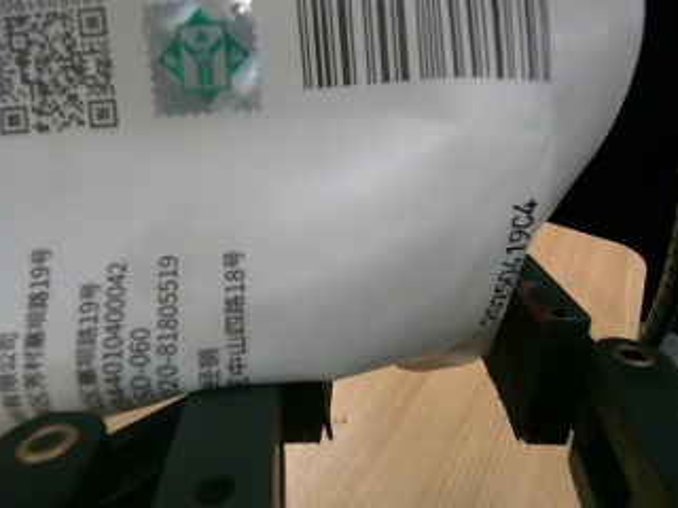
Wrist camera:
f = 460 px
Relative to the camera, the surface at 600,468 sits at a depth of 67 mm.
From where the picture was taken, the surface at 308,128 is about 63 mm away.
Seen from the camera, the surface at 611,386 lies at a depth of 63 mm.
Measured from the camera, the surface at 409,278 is 64 mm away.
